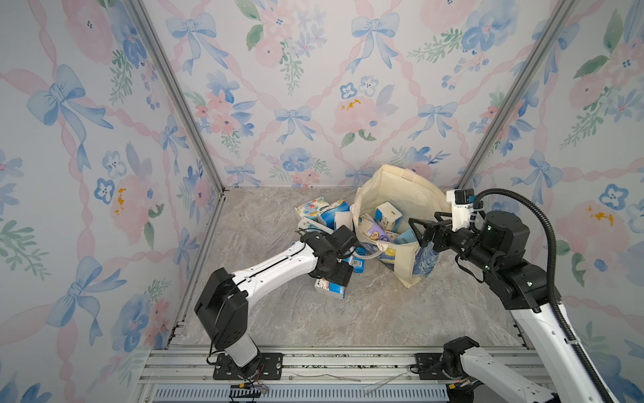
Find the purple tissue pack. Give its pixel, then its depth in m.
(377, 233), 0.822 m
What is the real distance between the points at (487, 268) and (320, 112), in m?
0.777
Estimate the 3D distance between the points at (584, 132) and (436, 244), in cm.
53.3
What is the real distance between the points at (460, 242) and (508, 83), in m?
0.720
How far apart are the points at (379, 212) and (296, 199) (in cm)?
41.5
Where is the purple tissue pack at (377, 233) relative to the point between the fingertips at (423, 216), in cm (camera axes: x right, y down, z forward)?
-8.3, 5.5, 16.8
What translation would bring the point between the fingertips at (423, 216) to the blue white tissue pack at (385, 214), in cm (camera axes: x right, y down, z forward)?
-2.0, -0.5, 32.4
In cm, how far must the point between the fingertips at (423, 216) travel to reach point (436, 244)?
10.5
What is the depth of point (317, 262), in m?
0.566
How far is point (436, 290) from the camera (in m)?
0.914
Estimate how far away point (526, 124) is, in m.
0.866
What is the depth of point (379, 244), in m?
0.735
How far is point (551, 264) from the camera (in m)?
0.397
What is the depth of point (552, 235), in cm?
38.4
